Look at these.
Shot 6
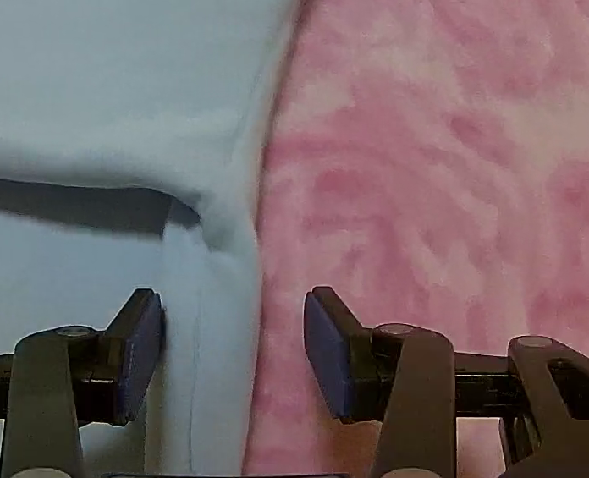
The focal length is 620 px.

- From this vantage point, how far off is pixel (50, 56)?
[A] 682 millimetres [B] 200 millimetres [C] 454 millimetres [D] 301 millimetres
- B
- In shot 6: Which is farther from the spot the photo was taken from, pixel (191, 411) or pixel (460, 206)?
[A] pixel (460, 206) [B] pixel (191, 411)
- A
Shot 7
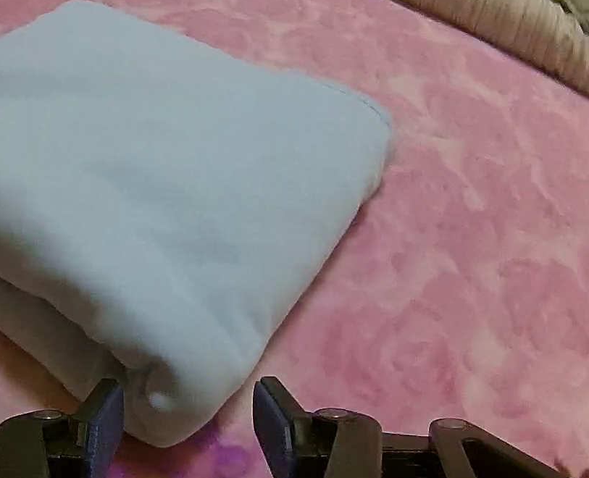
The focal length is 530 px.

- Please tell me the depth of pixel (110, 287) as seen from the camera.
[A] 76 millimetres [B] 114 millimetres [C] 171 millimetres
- C
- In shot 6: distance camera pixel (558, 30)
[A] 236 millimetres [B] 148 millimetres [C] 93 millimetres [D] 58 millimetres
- A
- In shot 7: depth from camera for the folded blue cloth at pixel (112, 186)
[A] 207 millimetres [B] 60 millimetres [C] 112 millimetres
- A
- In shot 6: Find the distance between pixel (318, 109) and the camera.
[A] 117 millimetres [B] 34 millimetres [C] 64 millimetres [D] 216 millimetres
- D
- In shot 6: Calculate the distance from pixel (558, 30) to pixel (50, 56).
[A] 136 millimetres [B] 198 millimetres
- B
